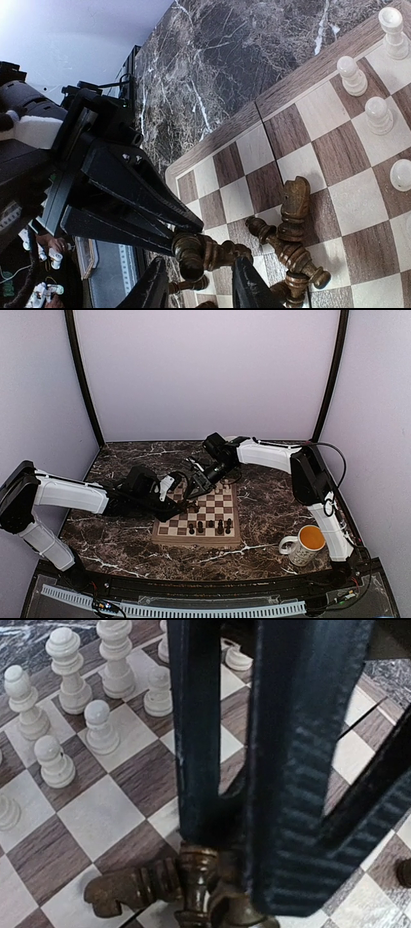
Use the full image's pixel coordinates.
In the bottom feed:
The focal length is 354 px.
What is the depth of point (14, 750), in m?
0.147
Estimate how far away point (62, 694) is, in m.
0.152
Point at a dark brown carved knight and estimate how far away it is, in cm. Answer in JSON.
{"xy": [128, 888], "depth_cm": 12.4}
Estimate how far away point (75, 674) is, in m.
0.144
